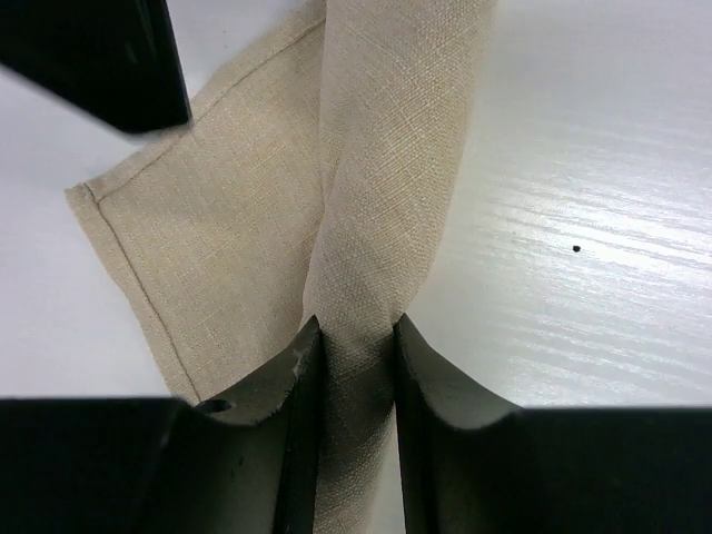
Has pixel <622, 98> got more than 0.06 m of space between it and the camera? True or false?
True

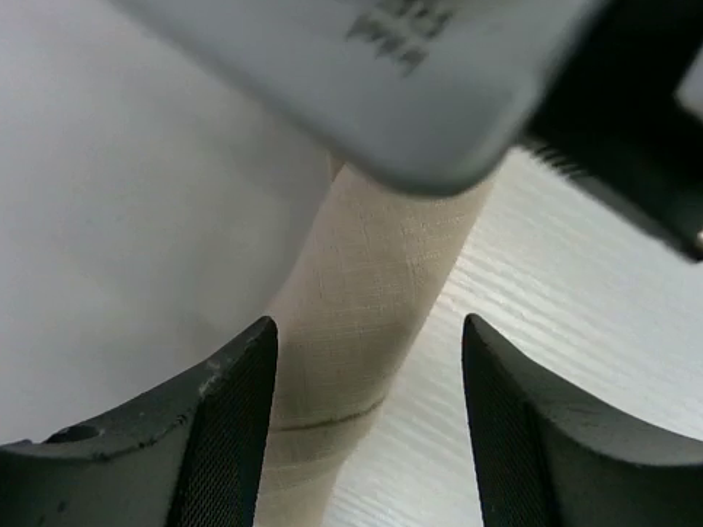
Has pixel <660, 302> got more than 0.3 m of space between it and the camera? True or false?
False

